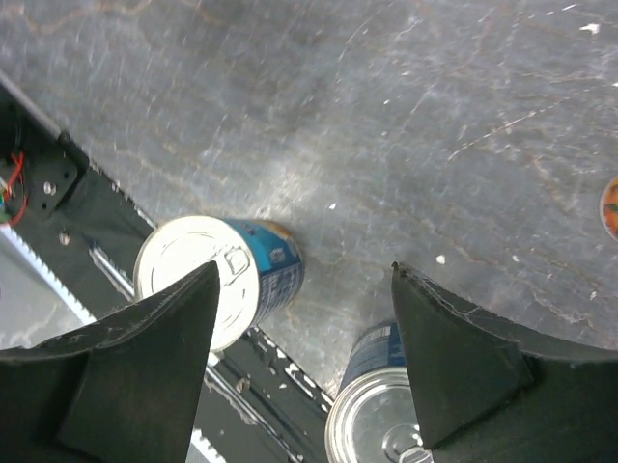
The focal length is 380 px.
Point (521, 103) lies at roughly 287 millimetres from the camera.
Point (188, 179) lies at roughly 351 millimetres from the camera.
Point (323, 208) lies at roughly 323 millimetres from the camera.
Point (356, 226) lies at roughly 316 millimetres from the camera.
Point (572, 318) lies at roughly 281 millimetres from the camera.
